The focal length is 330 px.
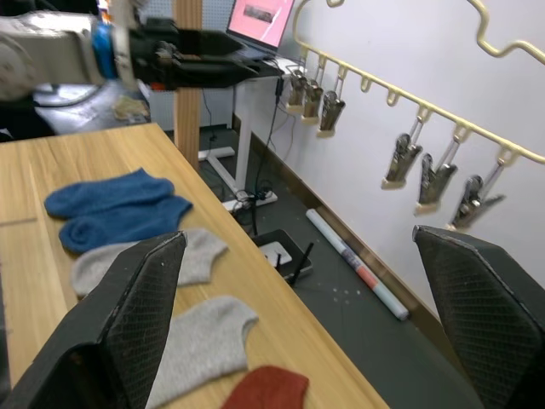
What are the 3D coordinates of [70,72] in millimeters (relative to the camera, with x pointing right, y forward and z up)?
(-186, 302, 122)

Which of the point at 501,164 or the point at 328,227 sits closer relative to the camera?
the point at 501,164

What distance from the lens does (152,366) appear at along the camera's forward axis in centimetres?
7.7

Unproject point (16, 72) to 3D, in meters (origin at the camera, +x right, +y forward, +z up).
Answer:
(-0.220, 0.281, 0.114)

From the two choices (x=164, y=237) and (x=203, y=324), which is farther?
(x=203, y=324)

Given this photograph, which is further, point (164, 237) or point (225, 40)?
point (225, 40)

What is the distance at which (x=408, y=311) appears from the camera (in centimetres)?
121.3

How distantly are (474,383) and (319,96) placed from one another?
354 mm

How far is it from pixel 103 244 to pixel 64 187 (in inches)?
5.71

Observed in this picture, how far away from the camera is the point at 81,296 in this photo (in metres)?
0.401

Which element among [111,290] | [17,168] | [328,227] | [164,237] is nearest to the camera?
[111,290]

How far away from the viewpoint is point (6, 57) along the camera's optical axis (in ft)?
0.890

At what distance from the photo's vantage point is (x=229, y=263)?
474 mm

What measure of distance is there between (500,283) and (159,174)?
2.011ft

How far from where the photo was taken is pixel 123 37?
293 millimetres

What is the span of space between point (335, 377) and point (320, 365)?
0.066ft

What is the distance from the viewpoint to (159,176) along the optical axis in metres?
0.609

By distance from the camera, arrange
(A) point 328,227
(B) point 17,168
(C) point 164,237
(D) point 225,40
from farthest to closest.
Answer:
(A) point 328,227
(B) point 17,168
(D) point 225,40
(C) point 164,237

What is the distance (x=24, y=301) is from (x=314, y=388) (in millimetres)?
349

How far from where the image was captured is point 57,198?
507mm

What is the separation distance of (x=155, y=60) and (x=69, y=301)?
0.297 m

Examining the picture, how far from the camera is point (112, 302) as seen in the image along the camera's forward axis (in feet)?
0.213

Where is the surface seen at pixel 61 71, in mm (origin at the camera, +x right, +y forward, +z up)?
(-192, 298, 121)
